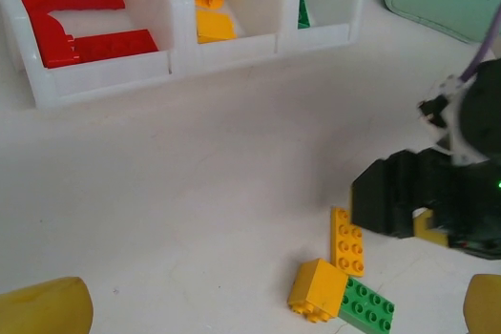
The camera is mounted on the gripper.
[request] To pick up the green brick seen at (365, 307), how wide is it across in metres? Number only.
[reply] 0.035
[request] Guess how far the small orange brick seen at (318, 288) is from the lens. Measure in metres. Number only.
[reply] 0.305
[request] How far into the scene is the white bins, counting from the camera in metres? Number only.
[reply] 0.291
